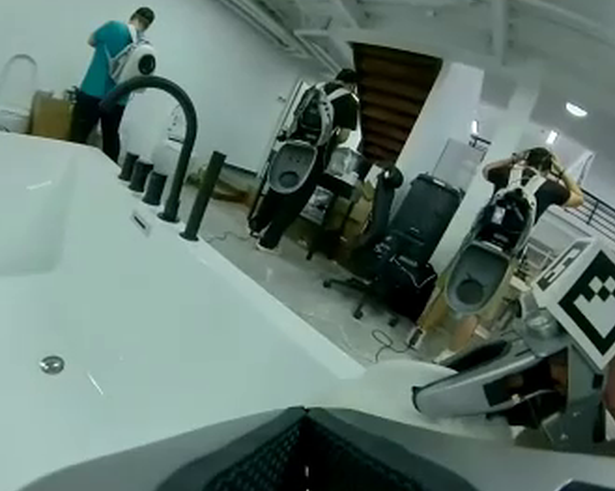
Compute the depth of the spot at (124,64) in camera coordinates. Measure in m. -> 1.79 m
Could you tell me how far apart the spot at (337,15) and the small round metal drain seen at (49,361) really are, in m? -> 4.18 m
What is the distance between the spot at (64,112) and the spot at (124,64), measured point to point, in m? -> 0.67 m
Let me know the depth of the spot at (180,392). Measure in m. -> 0.48 m
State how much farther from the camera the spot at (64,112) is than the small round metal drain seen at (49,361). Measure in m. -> 1.29 m
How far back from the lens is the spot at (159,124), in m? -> 3.17 m
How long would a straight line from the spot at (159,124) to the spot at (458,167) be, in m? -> 4.07 m
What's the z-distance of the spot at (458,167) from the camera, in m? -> 3.81 m
